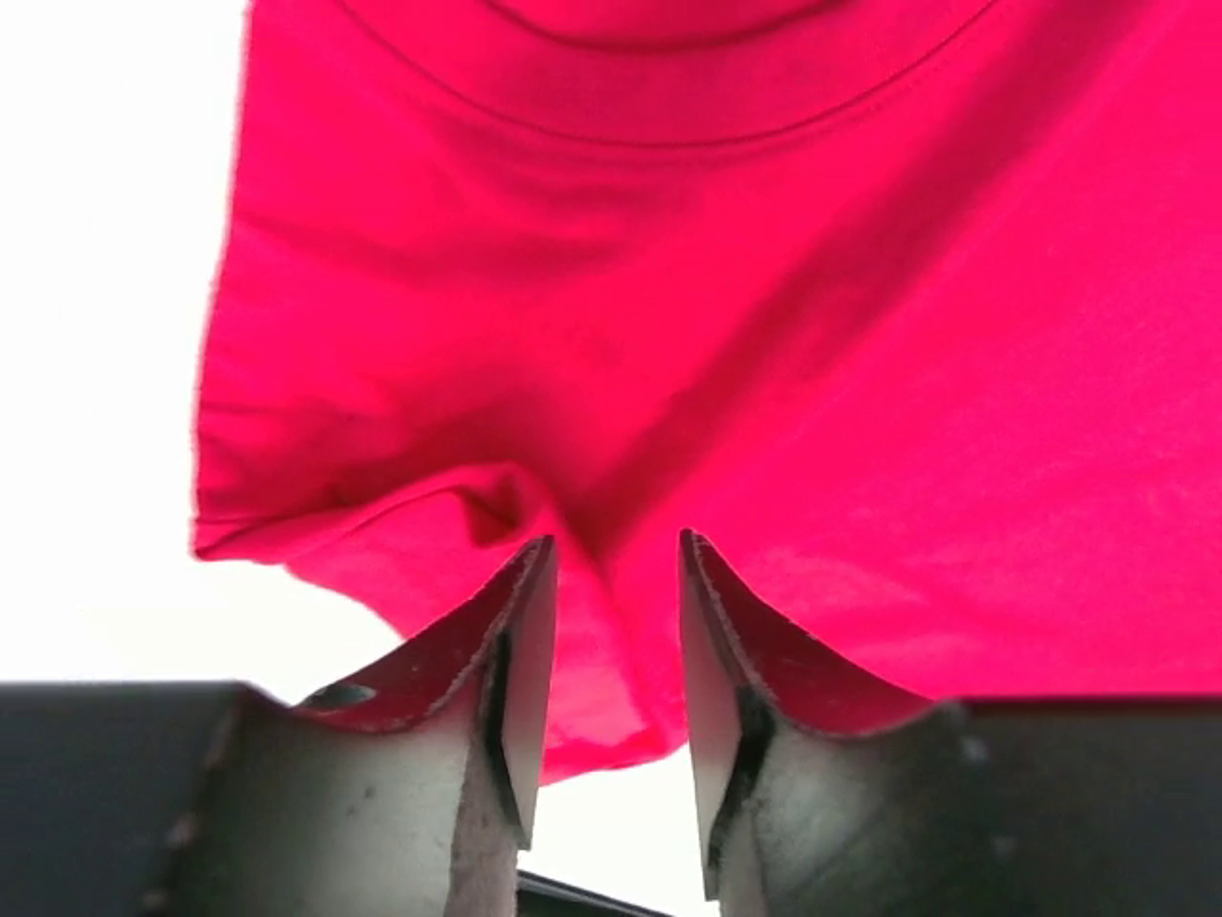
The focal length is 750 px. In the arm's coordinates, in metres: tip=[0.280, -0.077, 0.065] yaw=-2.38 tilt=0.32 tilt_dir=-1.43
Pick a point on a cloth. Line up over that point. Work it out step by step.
Cloth: at (837, 287)
Going straight down, the gripper lands at: (575, 416)
Error right in the image ≈ 0.064 m
Error up in the image ≈ 0.032 m
Image right, in the arm's axes = (cos(yaw), sin(yaw)) = (cos(-2.38), sin(-2.38)) = (-0.724, -0.690)
Image up, in the arm's axes = (-sin(yaw), cos(yaw)) = (0.690, -0.724)
Move = error right · image right + error up · image up = 0.064 · (-0.724, -0.690) + 0.032 · (0.690, -0.724) = (-0.024, -0.067) m
New position = tip + move = (0.280, -0.077) + (-0.024, -0.067) = (0.256, -0.144) m
Length of the move = √((-0.024)² + (-0.067)²) = 0.071 m
Lined up before moving (within 0.02 m)? 0.071 ≥ 0.02, so no
